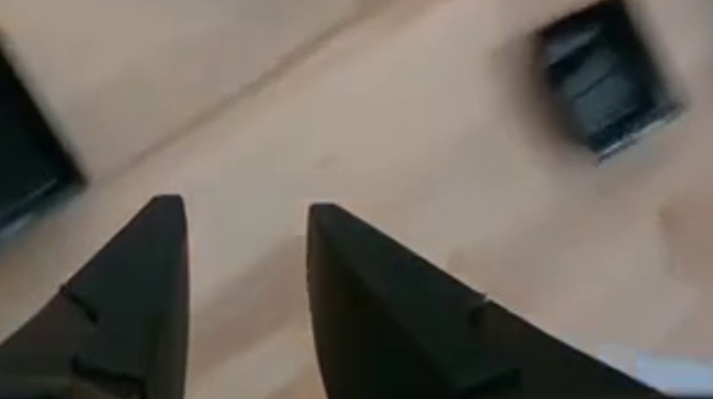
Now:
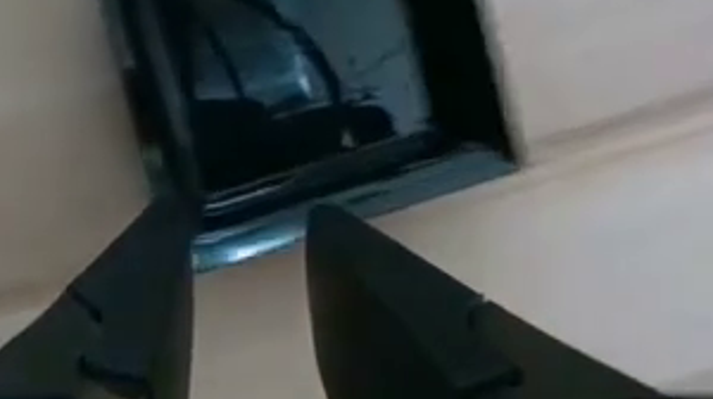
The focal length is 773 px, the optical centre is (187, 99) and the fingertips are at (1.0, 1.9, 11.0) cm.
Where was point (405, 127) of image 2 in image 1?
[32, 186]
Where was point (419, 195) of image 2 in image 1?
[41, 213]
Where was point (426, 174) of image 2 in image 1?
[46, 202]
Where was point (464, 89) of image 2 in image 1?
[55, 157]
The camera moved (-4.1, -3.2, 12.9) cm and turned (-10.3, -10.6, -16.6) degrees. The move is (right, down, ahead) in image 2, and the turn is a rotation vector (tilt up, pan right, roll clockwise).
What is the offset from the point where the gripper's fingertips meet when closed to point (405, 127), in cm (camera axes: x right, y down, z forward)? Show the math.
Same point in image 1: (32, 186)
Lens distortion: small
Corrected for the turn = (32, 186) rotated by (10.3, 10.6, 16.6) degrees = (177, 21)
Disparity in x = 177 - 405 = -228 px
Pixels from centre = 177 - 187 = -10 px
Depth = (focal length * move right - pixels from centre * move ahead) / disparity = (773 * (-4.1) - (-10) * 12.9) / (-228) = (-3169.3 - (-129)) / (-228) = -3040.3 / (-228) = 13.3 cm
Right of the camera = (x - centre x) * depth / focal length = (405 - 187) * 13.3 / 773 = 3.8 cm
Down from the camera = (y - centre y) * depth / focal length = (127 - 99) * 13.3 / 773 = 0.5 cm
Offset = (right, down, depth) - fingertips = (3.8, 0.5, 13.3) - (1.0, 1.9, 11.0) = (2.8, -1.4, 2.3) cm
Between the fingers? no
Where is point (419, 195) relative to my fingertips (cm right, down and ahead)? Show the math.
Same point in image 1: (41, 213)
Lens distortion: small
Corrected for the turn = (41, 213) rotated by (10.3, 10.6, 16.6) degrees = (179, 49)
Disparity in x = 179 - 419 = -240 px
Pixels from centre = 179 - 187 = -8 px
Depth = (focal length * move right - pixels from centre * move ahead) / disparity = (773 * (-4.1) - (-8) * 12.9) / (-240) = (-3169.3 - (-103.2)) / (-240) = -3066.1 / (-240) = 12.8 cm
Right of the camera = (x - centre x) * depth / focal length = (419 - 187) * 12.8 / 773 = 3.8 cm
Down from the camera = (y - centre y) * depth / focal length = (195 - 99) * 12.8 / 773 = 1.6 cm
Offset = (right, down, depth) - fingertips = (3.8, 1.6, 12.8) - (1.0, 1.9, 11.0) = (2.8, -0.3, 1.8) cm
Between the fingers? no
